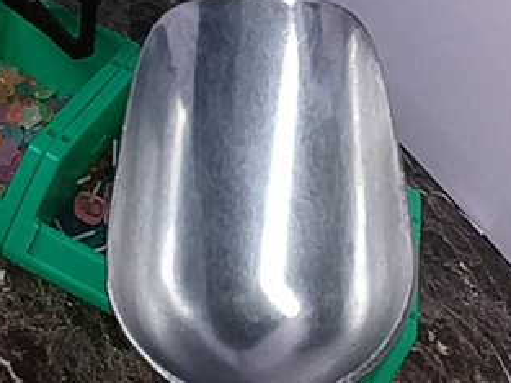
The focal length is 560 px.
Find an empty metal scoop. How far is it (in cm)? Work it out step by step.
Position in the image: (255, 181)
Edges: (106, 267), (417, 267)
Size in the image = 417 - 106 = 311 px
Real size ≈ 5.6 cm
Distance from the camera = focal length * real size / size in the image = 560 * 5.6 / 311 = 10.1 cm
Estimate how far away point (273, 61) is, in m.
0.12
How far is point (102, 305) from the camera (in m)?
0.30
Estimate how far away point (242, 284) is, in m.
0.10
